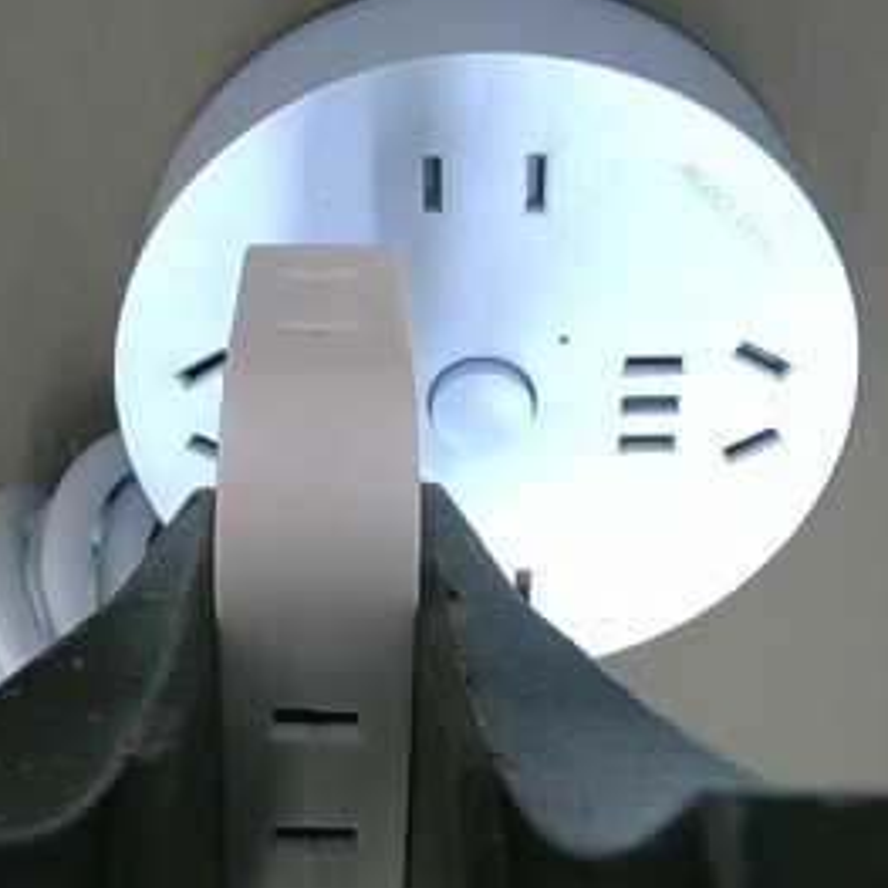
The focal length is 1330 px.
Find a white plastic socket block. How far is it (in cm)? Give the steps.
Position in the image: (315, 498)
Edges: (217, 612), (413, 612)
Apparent size = 413 - 217 = 196 px
Real size ~ 1.6 cm
Distance = focal length * real size / apparent size = 1330 * 1.6 / 196 = 10.9 cm
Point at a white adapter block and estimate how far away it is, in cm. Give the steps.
Position in the image: (622, 278)
Edges: (164, 187), (852, 407)
Apparent size = sqrt((852 - 164)**2 + (407 - 187)**2) = 722 px
Real size ~ 9.6 cm
Distance = focal length * real size / apparent size = 1330 * 9.6 / 722 = 17.7 cm
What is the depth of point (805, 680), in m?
0.25
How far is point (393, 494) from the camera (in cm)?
10.6
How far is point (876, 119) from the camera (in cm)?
18.6
